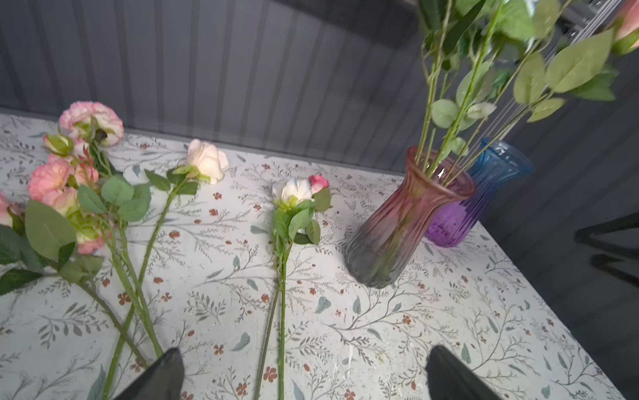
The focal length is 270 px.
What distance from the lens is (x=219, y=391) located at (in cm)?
28.0

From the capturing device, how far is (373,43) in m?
0.573

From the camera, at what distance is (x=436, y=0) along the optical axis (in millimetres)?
313

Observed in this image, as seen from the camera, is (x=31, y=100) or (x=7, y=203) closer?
(x=7, y=203)

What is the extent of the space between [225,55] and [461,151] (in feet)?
1.460

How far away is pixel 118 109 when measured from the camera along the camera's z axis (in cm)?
52.0

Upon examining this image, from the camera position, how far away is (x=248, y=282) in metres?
0.383

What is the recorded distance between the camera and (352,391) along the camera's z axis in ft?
1.097

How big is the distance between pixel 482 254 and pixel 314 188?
1.478 ft

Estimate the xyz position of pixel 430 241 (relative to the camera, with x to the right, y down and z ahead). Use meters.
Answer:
(0.256, 0.091, 0.626)

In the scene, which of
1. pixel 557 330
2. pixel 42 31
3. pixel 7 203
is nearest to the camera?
pixel 7 203

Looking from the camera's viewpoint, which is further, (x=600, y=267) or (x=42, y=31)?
(x=42, y=31)

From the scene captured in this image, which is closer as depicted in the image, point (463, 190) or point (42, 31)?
point (463, 190)

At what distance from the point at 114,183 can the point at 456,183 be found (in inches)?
19.02

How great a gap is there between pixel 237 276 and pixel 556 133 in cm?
81.7

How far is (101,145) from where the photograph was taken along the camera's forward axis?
43.2cm

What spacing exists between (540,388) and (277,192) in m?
0.539

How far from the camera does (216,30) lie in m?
0.481

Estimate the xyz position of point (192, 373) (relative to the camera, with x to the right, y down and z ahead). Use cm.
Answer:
(-14.2, 18.1, 28.2)

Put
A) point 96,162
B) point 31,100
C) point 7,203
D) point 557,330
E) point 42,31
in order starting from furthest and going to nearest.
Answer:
point 557,330
point 31,100
point 42,31
point 96,162
point 7,203

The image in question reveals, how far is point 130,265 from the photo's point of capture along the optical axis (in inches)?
12.27

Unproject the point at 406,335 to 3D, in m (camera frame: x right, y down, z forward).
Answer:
(0.137, 0.202, 0.423)

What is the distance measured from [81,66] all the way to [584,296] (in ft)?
3.649
